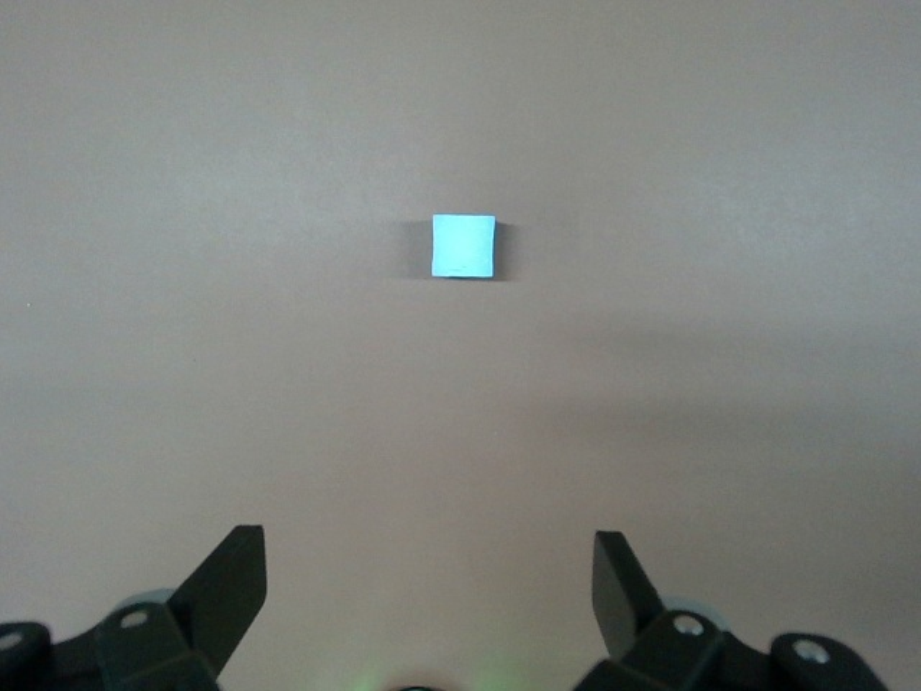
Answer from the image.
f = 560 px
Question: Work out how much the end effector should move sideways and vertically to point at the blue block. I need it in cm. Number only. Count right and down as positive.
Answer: 0.7, -13.9

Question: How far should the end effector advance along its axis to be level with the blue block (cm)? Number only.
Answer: 39.1

